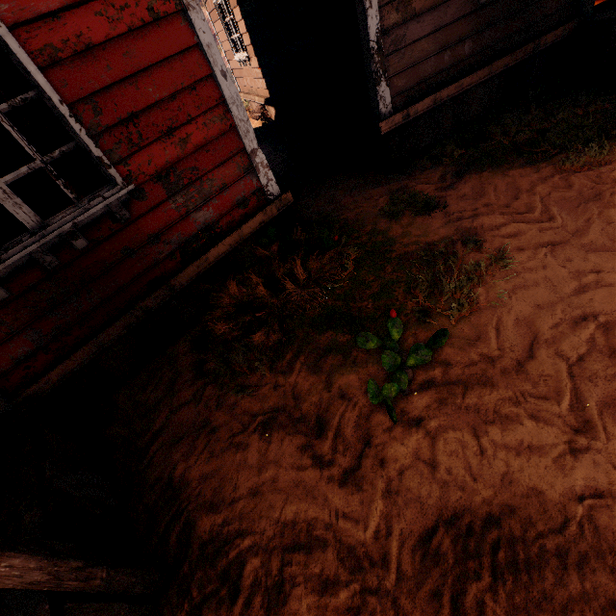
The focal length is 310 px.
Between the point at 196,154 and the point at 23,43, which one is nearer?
the point at 23,43

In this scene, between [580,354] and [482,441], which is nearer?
[482,441]

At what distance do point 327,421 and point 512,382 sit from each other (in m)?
1.28

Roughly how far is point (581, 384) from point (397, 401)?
1141 millimetres

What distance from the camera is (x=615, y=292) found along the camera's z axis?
7.26ft

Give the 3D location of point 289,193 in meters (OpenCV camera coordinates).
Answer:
(-0.22, -1.32, 3.57)

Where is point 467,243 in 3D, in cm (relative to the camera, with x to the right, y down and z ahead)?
(153, -62, 296)

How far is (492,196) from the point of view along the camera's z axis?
3.38 m

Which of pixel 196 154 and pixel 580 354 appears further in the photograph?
pixel 196 154

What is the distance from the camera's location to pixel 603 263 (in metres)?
2.39

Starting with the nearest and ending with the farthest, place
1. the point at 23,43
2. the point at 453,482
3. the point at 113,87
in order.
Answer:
1. the point at 453,482
2. the point at 23,43
3. the point at 113,87

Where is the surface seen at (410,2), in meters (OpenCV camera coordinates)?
(1.11, -3.32, 3.34)

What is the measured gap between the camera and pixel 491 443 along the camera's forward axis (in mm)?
1875

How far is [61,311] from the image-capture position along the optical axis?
261 centimetres

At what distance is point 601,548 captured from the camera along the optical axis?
151 cm

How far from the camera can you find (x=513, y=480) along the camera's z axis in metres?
1.75

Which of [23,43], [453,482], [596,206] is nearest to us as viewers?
[453,482]

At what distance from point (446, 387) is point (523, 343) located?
2.16 ft

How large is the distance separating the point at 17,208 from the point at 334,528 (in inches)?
121

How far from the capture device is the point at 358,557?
68.7 inches

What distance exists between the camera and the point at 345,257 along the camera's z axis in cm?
343

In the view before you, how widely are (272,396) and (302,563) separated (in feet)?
3.65

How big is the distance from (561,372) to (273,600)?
222cm
